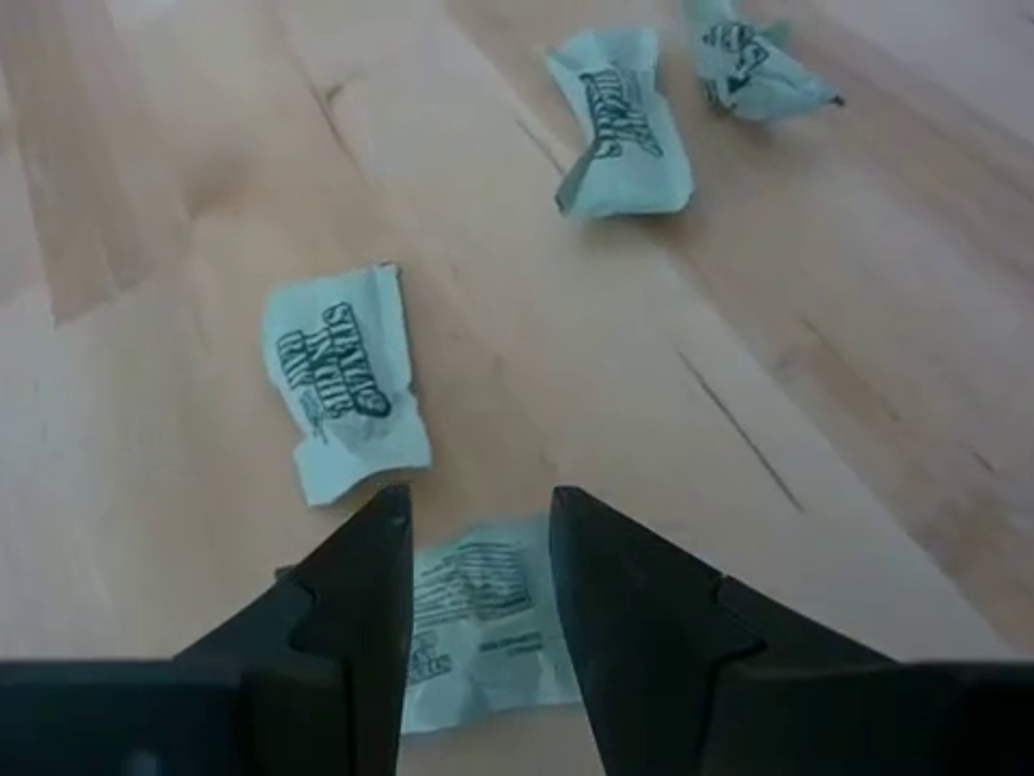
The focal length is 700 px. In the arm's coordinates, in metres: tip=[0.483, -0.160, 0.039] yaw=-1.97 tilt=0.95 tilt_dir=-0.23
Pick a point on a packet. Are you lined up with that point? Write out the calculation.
Packet: pixel (477, 626)
Going straight down, the gripper lands at: (496, 545)
Gap right in the image ≈ -0.003 m
Gap up in the image ≈ -0.012 m
Image right, in the arm's axes = (cos(yaw), sin(yaw)) = (cos(-1.97), sin(-1.97)) = (-0.389, -0.921)
Image up, in the arm's axes = (-sin(yaw), cos(yaw)) = (0.921, -0.389)
Move = gap right × image right + gap up × image up = -0.003 × (-0.389, -0.921) + (-0.012) × (0.921, -0.389) = (-0.010, 0.007) m
Goal = tip + move = (0.483, -0.160) + (-0.010, 0.007) = (0.473, -0.153) m
Distance to move = √((-0.010)² + 0.007²) = 0.012 m
Lined up (within 0.02 m)? 0.012 < 0.02, so yes
